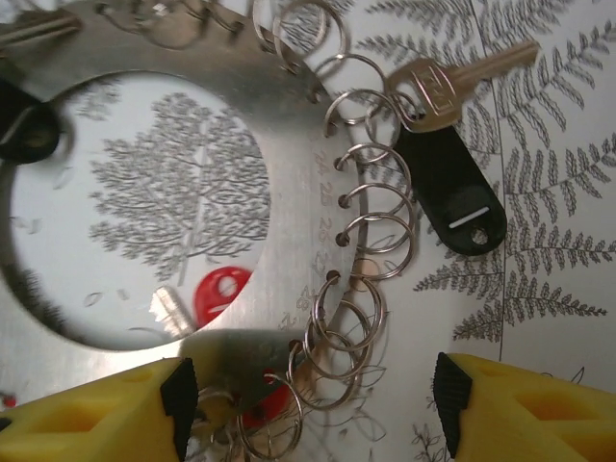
If someone viewed this photo upside down, would the red tag seen at x=219, y=294 look lower than the brass key seen at x=452, y=79 to them?
Options: yes | no
no
Sweeping upward from the bottom border of the picture, would the brass key seen at x=452, y=79 be reached after the black tag seen at x=452, y=188?
Options: yes | no
yes
Would a left-to-right scan of this photo reach the red tag seen at x=219, y=294 before the brass key seen at x=452, y=79?
Options: yes | no
yes
From the camera's view, does putting your hand on the right side of the brass key seen at x=452, y=79 and pushing move the brass key seen at x=452, y=79 toward the red tag seen at x=219, y=294?
Options: yes | no
yes
If you crop this photo a little at a time from the bottom edge, which of the black tag seen at x=452, y=188 or the red tag seen at x=219, y=294 gets cut off first?
Options: the black tag | the red tag
the red tag
